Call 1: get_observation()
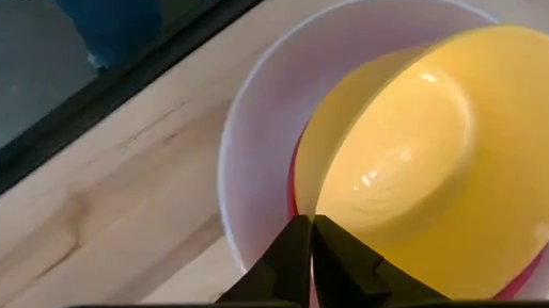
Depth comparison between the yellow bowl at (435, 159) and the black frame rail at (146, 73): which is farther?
The black frame rail

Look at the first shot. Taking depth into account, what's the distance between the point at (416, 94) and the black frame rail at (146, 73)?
147 mm

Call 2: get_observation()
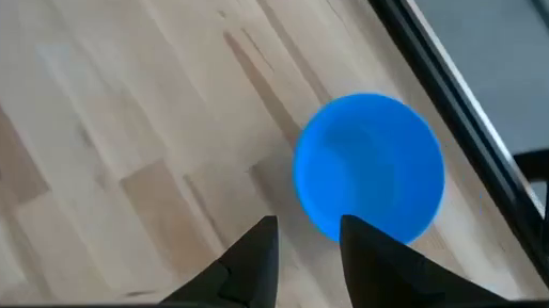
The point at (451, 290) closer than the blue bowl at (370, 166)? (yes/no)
Yes

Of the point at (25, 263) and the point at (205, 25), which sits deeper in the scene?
The point at (205, 25)

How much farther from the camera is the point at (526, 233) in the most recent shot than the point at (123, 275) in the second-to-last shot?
116 mm

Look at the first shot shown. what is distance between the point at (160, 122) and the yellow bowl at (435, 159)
147 mm

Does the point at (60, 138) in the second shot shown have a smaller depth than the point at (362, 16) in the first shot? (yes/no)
No

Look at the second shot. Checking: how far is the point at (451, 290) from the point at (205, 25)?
302 mm

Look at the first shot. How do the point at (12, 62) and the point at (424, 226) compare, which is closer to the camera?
The point at (424, 226)

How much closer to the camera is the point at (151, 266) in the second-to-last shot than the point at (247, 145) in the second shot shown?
102 mm

